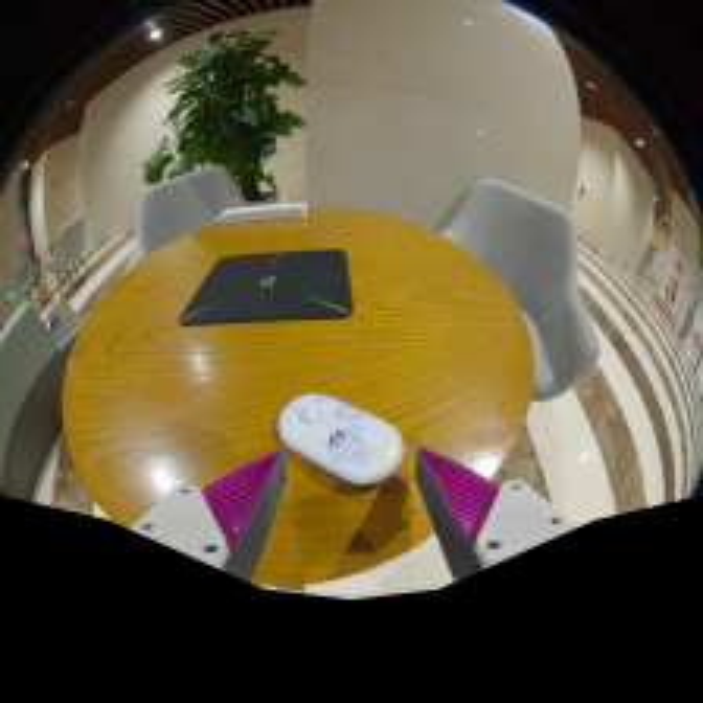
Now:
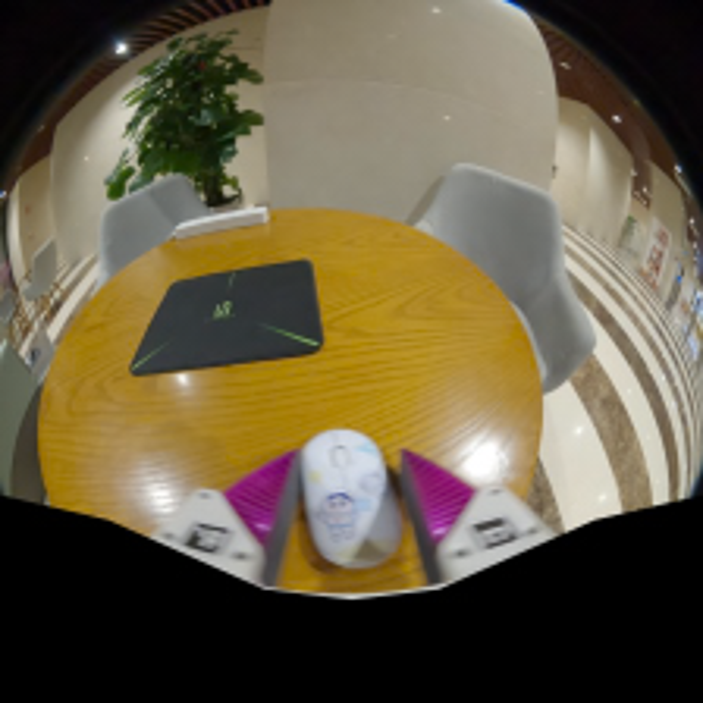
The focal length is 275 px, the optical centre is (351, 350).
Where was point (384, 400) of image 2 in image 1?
[399, 355]
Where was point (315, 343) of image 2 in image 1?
[346, 311]
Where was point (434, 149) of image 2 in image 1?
[462, 163]
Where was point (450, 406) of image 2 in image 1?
[453, 366]
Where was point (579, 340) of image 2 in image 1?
[583, 349]
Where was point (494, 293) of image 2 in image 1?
[501, 290]
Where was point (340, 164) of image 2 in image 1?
[374, 172]
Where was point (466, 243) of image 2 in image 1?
[486, 254]
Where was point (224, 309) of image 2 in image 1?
[269, 280]
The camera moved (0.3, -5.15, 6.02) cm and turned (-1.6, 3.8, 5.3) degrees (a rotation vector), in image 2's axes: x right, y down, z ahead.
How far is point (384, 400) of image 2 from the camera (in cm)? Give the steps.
Same point in image 1: (399, 355)
Lens distortion: small
Without the rotation = (399, 355) rotated by (1.6, -3.8, -5.3) degrees = (380, 344)
Parallax in y = 344 - 400 = -56 px
Pixels from centre = 344 - 350 = -6 px
Depth = (focal length * move down - pixels from centre * move ahead) / parallax = (275 * (-5.15) - (-6) * 6.02) / (-56) = (-1416.25 - (-36.12)) / (-56) = -1380.13 / (-56) = 24.6 cm
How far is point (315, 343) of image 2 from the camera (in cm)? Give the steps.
Same point in image 1: (346, 311)
Lens distortion: small
Without the rotation = (346, 311) rotated by (1.6, -3.8, -5.3) degrees = (324, 304)
Parallax in y = 304 - 343 = -39 px
Pixels from centre = 304 - 350 = -46 px
Depth = (focal length * move down - pixels from centre * move ahead) / parallax = (275 * (-5.15) - (-46) * 6.02) / (-39) = (-1416.25 - (-276.92)) / (-39) = -1139.33 / (-39) = 29.2 cm
